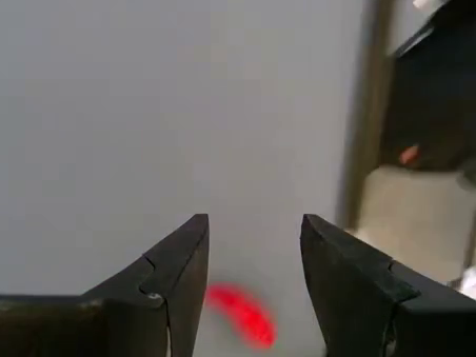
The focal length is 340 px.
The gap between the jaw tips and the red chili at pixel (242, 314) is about 4.3 in.
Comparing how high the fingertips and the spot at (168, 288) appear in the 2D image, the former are higher.
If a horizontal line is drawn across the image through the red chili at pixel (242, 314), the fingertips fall above it.
